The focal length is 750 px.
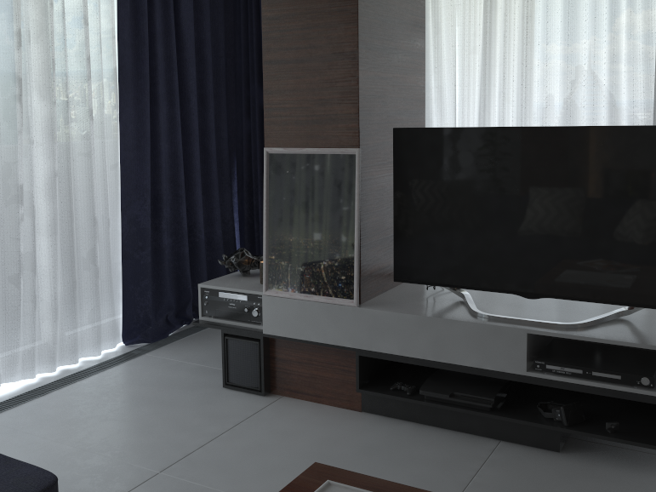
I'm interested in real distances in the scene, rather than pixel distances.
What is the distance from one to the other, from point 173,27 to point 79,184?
46.7 inches

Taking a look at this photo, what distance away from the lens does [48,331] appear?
3964 millimetres

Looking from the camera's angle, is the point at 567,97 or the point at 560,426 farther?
the point at 567,97

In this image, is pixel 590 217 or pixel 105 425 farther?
pixel 105 425

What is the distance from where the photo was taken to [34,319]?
386 cm

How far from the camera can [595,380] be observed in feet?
9.66

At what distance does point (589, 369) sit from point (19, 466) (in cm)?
204

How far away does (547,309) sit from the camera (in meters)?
3.31

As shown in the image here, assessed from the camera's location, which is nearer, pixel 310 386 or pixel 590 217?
pixel 590 217

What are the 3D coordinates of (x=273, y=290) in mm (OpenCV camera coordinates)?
(-260, 211, 3578)

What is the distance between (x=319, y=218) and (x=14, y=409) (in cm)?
170

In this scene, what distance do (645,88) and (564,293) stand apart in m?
1.61

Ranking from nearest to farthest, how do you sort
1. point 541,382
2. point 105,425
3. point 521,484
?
point 521,484 → point 541,382 → point 105,425

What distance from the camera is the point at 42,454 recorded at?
306cm

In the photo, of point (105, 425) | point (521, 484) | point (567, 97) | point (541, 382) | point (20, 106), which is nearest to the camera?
point (521, 484)

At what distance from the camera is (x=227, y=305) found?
3.78 metres

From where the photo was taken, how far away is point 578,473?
293 centimetres

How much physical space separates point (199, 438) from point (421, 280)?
1.19 meters

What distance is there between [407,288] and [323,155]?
2.67 ft

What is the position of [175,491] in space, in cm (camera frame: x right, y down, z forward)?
(-56, 89, 277)

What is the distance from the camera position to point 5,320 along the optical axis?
3.73m

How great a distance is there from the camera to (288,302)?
353 centimetres

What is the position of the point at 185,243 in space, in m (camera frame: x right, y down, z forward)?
(-0.92, -0.02, 4.82)
